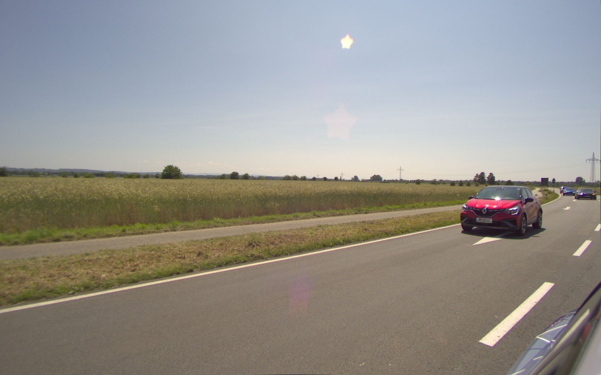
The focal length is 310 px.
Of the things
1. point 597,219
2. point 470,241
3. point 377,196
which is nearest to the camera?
point 470,241

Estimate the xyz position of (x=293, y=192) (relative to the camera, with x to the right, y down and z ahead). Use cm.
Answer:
(-19, 49, 1724)

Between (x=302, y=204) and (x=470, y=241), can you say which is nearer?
(x=470, y=241)

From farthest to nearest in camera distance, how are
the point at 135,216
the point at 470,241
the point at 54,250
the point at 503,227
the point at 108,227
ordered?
the point at 135,216
the point at 108,227
the point at 503,227
the point at 470,241
the point at 54,250

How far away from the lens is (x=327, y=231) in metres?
10.1

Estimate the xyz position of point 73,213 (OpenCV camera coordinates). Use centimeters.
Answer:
(-794, 101, 1105)

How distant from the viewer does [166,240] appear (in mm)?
9004

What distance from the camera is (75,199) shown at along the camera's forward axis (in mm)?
11218

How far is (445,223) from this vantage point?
41.5 ft

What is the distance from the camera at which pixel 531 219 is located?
34.1 feet

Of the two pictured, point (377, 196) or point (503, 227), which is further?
point (377, 196)

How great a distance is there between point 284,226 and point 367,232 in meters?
3.66

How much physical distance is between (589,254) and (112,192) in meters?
14.6

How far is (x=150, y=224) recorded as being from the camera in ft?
37.0

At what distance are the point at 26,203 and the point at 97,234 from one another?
3.01 metres

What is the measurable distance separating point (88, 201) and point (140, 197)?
1.78 m

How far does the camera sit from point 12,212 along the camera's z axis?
9.91 meters

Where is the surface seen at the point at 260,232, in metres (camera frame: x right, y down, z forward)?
(-1.12, 1.46, 9.77)

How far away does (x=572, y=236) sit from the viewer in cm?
955

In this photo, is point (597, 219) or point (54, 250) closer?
point (54, 250)

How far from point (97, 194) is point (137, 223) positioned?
177cm

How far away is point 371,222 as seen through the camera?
12.8 metres

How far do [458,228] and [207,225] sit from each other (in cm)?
921
